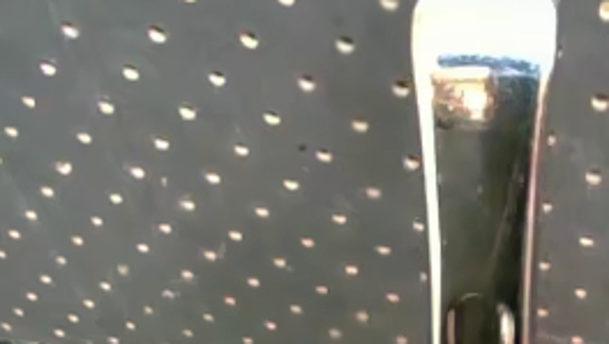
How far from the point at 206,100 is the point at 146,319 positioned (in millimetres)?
131

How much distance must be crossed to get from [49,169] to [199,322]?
84 mm

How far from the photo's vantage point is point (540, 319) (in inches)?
9.54

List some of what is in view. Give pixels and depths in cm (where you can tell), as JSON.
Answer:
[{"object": "black perforated pegboard", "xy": [88, 79], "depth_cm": 23.0}, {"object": "shiny chrome ring-ended wrench", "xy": [483, 123]}]

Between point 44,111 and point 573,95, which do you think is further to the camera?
point 44,111

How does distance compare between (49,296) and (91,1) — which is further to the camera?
(49,296)

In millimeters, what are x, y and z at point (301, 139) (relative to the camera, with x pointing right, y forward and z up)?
(0, 220, 9)

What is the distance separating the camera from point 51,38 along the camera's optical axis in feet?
0.733

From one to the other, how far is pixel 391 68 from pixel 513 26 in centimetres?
11.8

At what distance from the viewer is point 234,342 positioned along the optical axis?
31.2cm

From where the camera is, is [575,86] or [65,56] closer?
[575,86]

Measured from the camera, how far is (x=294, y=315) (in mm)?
284

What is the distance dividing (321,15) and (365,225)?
7.5 cm

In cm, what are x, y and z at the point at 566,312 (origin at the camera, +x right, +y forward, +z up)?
(8.6, 23.6, -4.7)

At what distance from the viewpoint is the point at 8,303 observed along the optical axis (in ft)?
1.119

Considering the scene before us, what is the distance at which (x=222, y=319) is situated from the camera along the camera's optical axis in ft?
0.990

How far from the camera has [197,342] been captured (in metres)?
0.321

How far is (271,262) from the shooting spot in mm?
266
